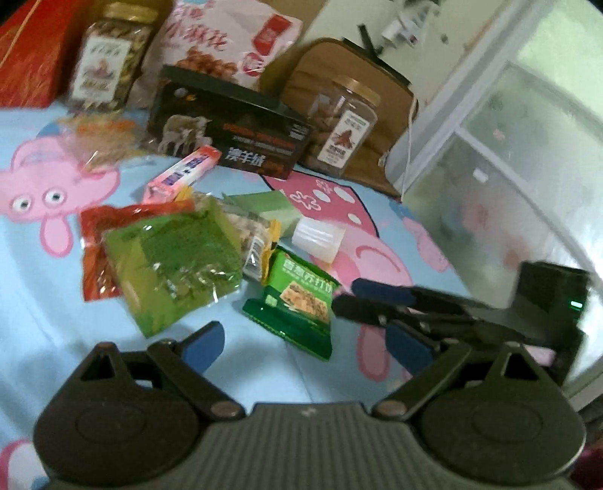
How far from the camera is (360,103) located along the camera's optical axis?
1.282ft

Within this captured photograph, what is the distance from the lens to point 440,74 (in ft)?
1.844

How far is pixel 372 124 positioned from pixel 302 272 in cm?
33.3

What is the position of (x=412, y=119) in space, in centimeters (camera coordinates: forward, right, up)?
(64.7, 27.6, 37.1)

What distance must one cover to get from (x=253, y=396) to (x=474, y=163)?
673 mm

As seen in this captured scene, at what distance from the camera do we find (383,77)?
508 mm

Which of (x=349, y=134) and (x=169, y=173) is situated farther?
(x=349, y=134)

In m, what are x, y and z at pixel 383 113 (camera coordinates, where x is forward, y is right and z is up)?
(0.589, 0.180, 0.347)

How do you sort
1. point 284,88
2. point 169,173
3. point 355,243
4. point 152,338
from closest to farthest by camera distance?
1. point 152,338
2. point 169,173
3. point 355,243
4. point 284,88

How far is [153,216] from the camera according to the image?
6.41 inches

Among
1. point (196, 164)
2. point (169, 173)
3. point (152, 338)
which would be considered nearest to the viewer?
point (152, 338)

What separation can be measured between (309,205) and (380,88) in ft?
1.292

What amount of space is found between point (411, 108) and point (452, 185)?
0.221 m

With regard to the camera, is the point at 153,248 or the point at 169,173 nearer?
the point at 153,248

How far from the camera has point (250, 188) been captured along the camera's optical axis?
0.305m

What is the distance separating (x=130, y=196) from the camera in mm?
194

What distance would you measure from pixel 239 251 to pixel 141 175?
0.134 m

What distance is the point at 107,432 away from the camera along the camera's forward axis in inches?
1.57

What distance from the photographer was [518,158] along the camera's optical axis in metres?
0.476

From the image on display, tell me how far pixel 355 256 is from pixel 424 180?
1.588 feet

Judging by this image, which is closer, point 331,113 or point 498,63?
point 331,113

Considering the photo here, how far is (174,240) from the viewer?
0.161 meters

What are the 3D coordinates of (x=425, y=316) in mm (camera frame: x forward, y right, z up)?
(169, 76, -37)
